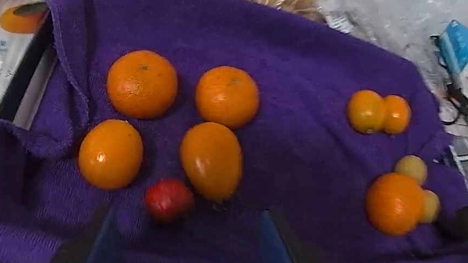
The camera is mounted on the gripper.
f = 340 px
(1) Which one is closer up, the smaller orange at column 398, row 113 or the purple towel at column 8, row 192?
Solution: The nearer one is the purple towel.
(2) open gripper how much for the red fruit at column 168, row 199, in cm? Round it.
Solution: That'd be about 2 centimetres.
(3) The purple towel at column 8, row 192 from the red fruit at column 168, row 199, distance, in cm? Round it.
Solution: About 7 centimetres.
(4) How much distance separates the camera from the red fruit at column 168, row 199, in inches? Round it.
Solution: Looks like 6 inches.
